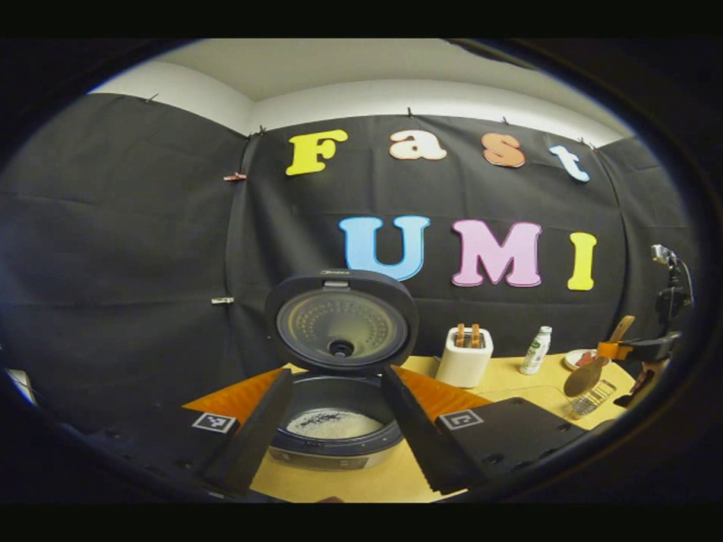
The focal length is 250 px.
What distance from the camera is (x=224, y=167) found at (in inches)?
38.23

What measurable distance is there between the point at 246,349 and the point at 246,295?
12.96 inches

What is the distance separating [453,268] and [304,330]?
65.3 centimetres

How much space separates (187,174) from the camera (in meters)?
0.79

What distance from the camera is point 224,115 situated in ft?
3.18

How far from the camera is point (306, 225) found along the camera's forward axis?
3.213ft

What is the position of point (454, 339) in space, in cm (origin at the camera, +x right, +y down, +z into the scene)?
(26.9, 21.8, 63.0)

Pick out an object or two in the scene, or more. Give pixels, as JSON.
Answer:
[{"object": "open dark round rice cooker", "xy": [338, 423]}]

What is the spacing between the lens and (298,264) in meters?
0.97

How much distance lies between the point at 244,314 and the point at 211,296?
194 millimetres

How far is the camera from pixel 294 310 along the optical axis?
13.80 inches

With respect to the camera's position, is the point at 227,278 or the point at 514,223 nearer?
the point at 514,223

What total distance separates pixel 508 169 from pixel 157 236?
1.46 metres

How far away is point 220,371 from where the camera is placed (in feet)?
3.24

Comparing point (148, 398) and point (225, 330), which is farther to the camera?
point (225, 330)

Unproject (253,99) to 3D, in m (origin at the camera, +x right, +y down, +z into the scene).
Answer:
(-0.662, -1.298, 1.090)

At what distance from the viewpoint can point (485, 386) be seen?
54.9 cm
